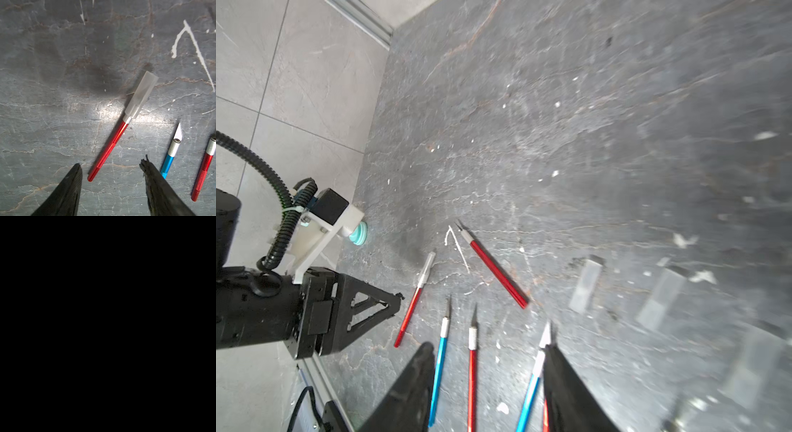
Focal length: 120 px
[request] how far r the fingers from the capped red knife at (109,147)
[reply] 3.4 centimetres
